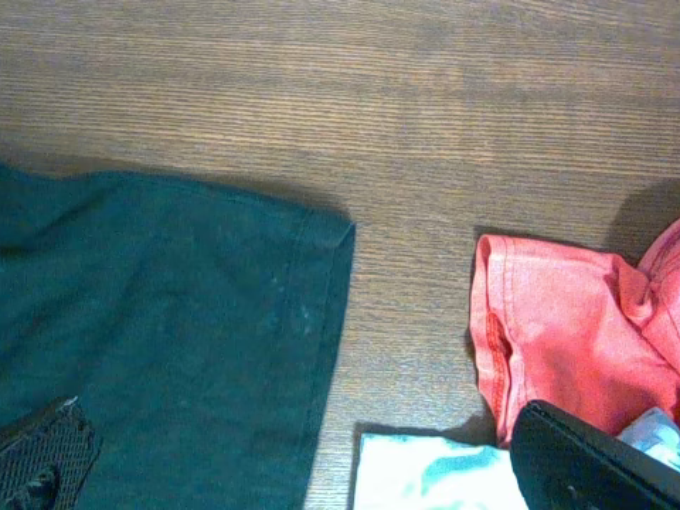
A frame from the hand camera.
Prompt: How far apart, point to point, are the point at (213, 388) and the point at (150, 146) in mm? Leave out the unit.
Response: 139

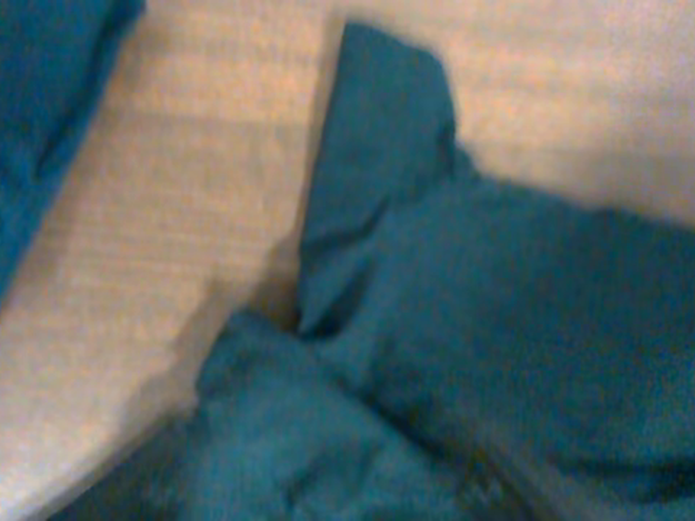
Prompt: How far apart, point to point, are the point at (100, 450) and the point at (423, 155) in mm? Leave out the unit.
Response: 240

